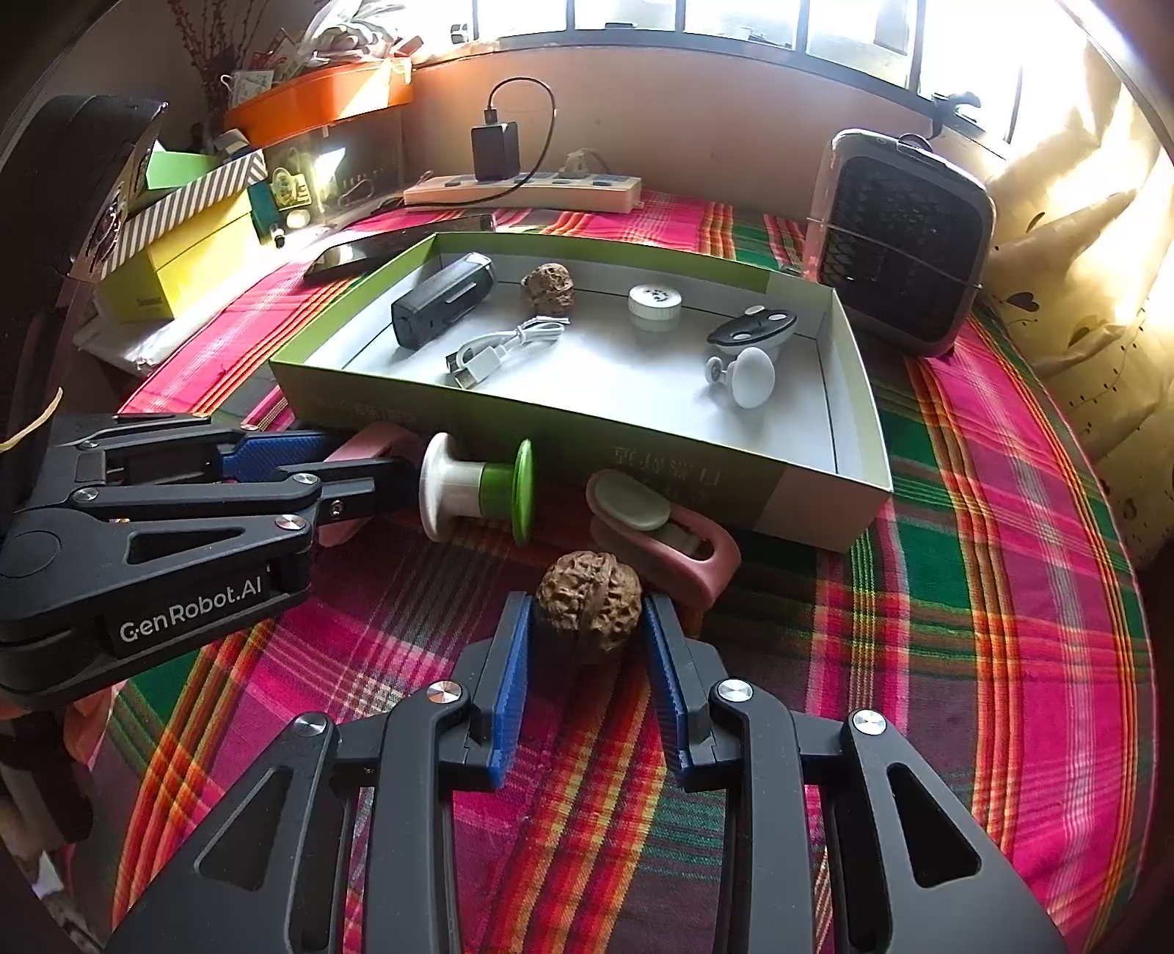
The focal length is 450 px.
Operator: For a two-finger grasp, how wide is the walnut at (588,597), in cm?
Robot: About 2.6 centimeters.
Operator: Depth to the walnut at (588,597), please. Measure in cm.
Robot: About 10.7 centimeters.
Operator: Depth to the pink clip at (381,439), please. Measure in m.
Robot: About 0.144 meters.
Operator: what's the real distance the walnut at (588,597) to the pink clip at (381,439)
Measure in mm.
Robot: About 91 millimeters.
